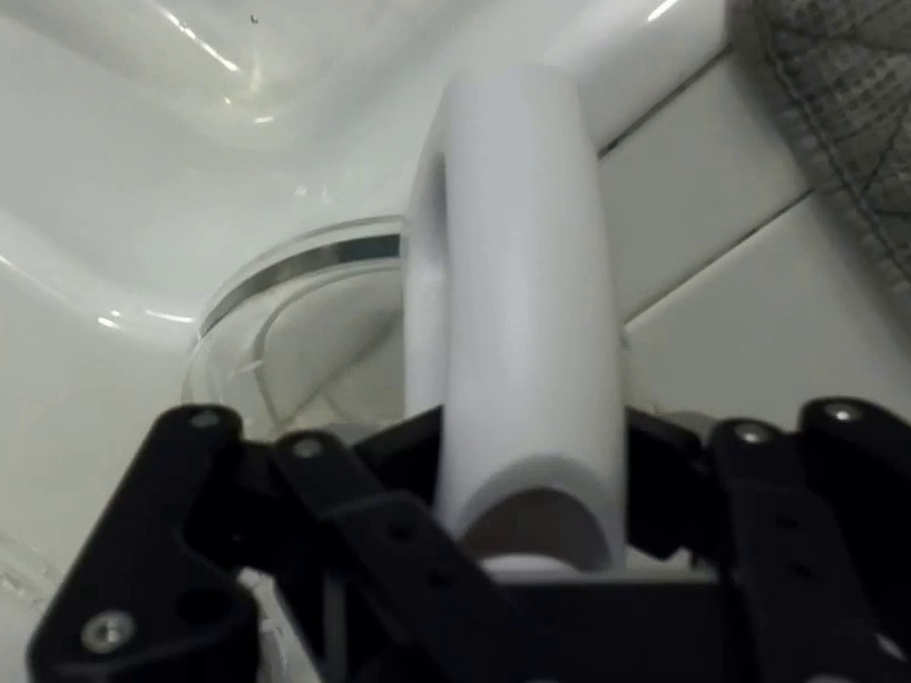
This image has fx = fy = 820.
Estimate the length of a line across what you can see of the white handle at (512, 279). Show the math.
Physical span ~ 9.5 cm
Opposite edges: (508, 64), (518, 554)
Apparent span = sqrt((518 - 508)**2 + (554 - 64)**2) = 490 px
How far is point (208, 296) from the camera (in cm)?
31.1
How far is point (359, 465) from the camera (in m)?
0.12
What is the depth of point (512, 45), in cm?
29.1
